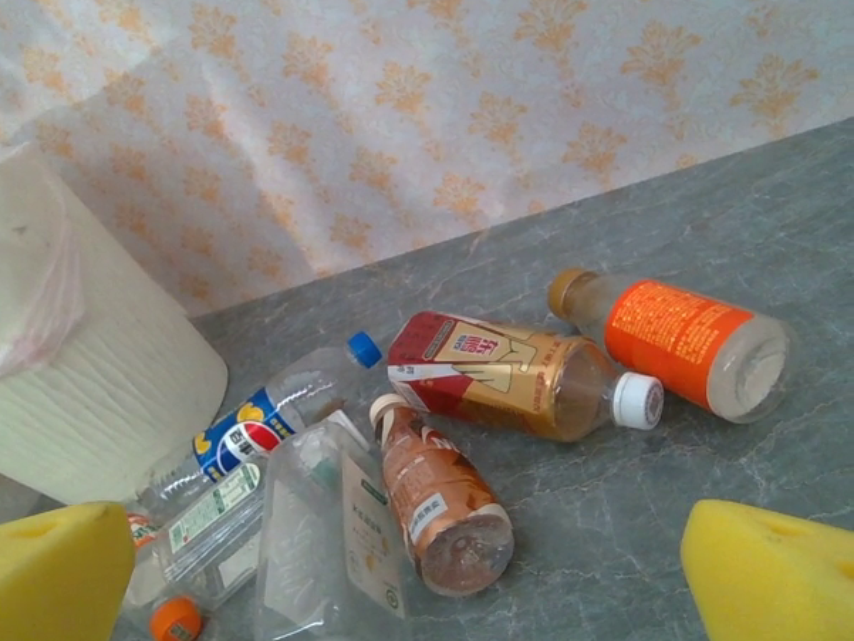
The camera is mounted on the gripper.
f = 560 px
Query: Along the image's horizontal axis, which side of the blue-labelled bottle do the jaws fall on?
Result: right
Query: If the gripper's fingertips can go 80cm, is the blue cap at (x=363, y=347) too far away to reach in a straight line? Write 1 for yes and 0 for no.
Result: 0
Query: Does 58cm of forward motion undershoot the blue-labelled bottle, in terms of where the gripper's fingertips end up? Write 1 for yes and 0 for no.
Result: 0
